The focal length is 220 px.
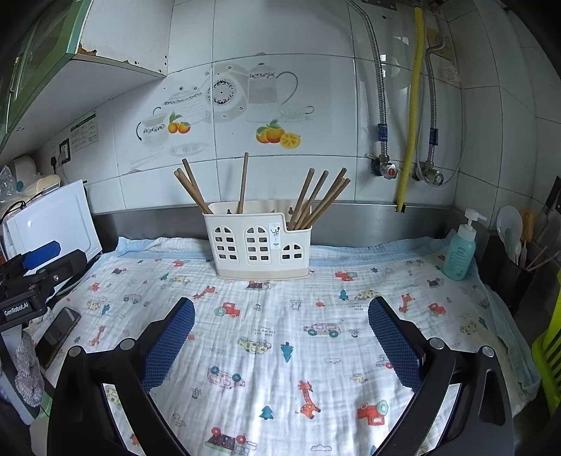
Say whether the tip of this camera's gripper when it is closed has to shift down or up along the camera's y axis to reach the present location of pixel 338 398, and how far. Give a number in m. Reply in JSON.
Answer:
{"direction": "down", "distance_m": 0.156}

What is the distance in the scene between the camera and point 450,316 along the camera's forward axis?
28.2 centimetres

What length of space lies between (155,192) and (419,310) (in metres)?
0.672

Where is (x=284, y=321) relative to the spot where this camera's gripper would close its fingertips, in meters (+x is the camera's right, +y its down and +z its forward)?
(0.007, 0.094, 0.193)

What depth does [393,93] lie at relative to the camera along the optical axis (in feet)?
1.214

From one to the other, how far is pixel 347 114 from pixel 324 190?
192 mm

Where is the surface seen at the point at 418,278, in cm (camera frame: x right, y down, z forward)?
(29.6, 8.4, 38.9)

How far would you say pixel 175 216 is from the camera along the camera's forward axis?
51.7cm

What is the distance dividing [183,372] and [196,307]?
0.436 ft

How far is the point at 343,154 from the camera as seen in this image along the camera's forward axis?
454 millimetres

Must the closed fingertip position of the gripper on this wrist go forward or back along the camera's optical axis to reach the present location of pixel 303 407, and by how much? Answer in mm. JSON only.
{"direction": "forward", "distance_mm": 66}

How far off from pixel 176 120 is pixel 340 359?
59.0 cm

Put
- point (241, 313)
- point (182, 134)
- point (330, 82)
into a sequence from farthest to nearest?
point (182, 134), point (330, 82), point (241, 313)

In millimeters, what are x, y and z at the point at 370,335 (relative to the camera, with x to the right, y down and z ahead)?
(137, 147, 284)

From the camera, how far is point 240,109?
1.370 feet

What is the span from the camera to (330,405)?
0.194 meters

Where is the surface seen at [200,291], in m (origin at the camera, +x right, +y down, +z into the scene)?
(-0.154, 0.102, 0.392)

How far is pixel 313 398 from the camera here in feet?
0.674

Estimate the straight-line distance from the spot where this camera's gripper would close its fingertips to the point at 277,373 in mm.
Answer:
177

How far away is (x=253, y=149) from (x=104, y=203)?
1.749 feet

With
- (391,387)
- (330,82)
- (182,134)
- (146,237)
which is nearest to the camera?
(391,387)

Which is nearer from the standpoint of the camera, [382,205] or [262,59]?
[262,59]

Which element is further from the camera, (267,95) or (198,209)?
(198,209)

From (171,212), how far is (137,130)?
0.256 m

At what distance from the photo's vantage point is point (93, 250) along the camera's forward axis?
48.4cm

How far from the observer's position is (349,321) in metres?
0.314

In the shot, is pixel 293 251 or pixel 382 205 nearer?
pixel 293 251
